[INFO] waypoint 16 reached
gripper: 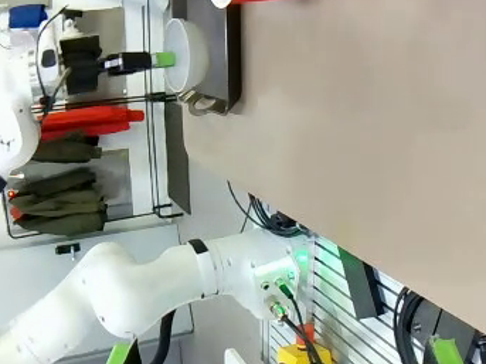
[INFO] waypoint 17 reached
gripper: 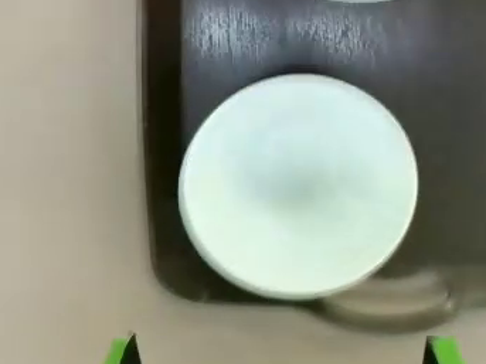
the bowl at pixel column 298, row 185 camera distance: 29.2 centimeters
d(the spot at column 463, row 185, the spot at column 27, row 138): 27.0 centimeters
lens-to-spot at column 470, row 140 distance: 28.8 centimeters
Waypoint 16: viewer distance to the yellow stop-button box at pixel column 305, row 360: 88.9 centimeters
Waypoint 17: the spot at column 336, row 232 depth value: 28.5 centimeters
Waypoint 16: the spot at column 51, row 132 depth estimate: 401.1 centimeters
